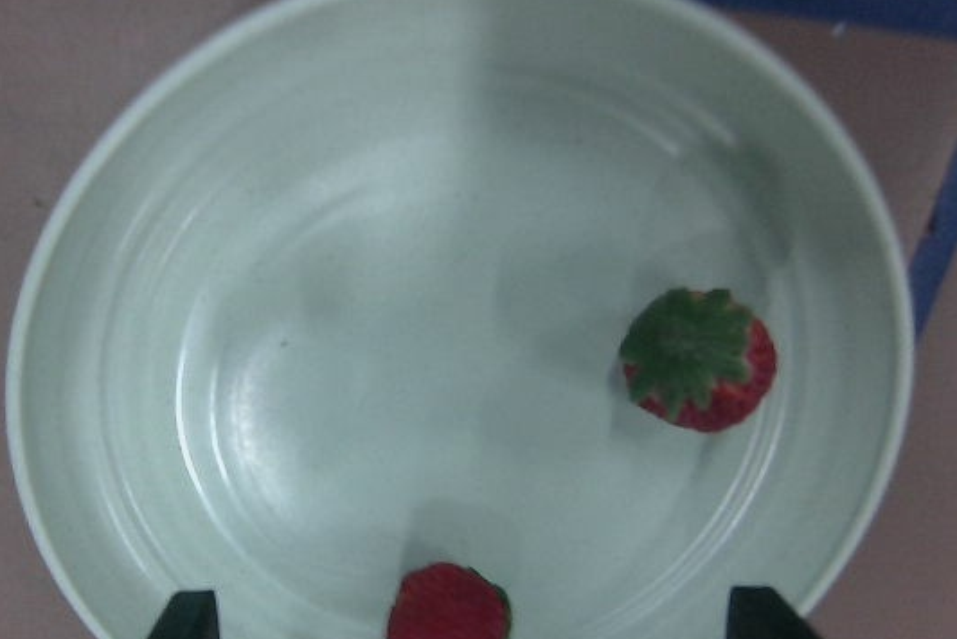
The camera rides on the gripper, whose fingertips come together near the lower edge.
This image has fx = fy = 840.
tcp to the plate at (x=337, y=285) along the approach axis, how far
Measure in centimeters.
4.1 centimeters
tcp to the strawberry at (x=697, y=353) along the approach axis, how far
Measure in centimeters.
2.6 centimeters
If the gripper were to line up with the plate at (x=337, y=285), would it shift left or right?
left
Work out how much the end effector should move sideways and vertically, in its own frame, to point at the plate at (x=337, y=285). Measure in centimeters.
2.9 centimeters to the left, then 5.8 centimeters up
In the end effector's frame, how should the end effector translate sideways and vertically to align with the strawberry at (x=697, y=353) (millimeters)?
48 millimeters to the right, then 45 millimeters up
